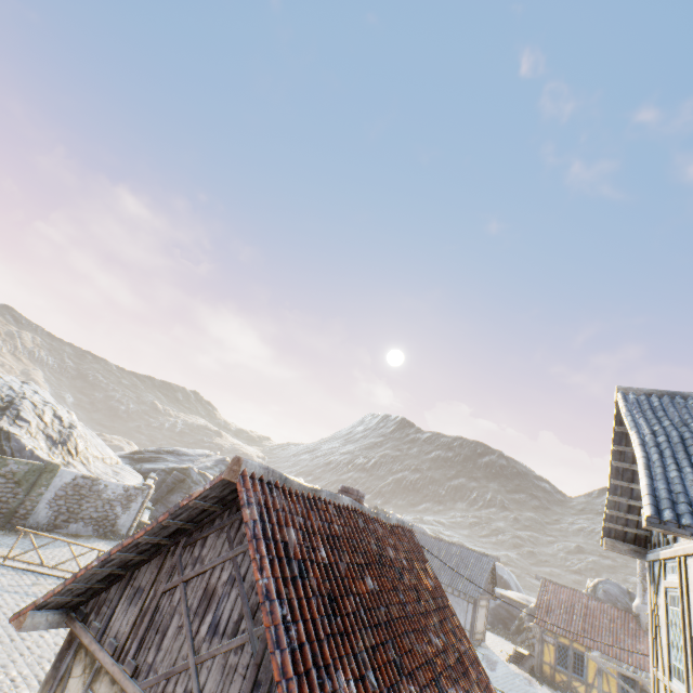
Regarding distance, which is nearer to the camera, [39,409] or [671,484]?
[671,484]

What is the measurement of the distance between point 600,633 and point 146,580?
99.7ft

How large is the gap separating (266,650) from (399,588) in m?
3.56

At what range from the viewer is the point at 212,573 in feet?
15.8

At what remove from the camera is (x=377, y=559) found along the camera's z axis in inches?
262

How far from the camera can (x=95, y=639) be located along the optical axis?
505cm

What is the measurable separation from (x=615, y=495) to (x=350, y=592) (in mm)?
6788

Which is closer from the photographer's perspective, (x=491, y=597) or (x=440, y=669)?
(x=440, y=669)

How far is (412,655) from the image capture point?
18.2 ft

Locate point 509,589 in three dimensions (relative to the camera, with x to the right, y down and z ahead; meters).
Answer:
(20.55, 30.65, 43.69)

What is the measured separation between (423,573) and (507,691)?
17447mm

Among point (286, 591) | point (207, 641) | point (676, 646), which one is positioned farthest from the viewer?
point (676, 646)

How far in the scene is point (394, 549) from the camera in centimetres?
797

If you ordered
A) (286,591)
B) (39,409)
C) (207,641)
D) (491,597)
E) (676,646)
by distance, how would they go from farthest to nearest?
(491,597), (39,409), (676,646), (207,641), (286,591)

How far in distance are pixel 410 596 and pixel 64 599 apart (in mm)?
6001

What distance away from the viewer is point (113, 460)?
32.7 meters

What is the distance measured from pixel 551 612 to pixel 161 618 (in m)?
30.0

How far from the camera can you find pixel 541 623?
78.4ft

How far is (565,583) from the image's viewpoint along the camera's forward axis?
6494 cm

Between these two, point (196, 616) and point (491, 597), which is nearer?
point (196, 616)

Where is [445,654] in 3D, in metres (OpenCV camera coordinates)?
(1.94, 6.04, 6.80)

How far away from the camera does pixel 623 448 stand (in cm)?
772

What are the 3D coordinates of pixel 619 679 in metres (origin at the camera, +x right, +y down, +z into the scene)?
(15.04, 18.32, 19.06)
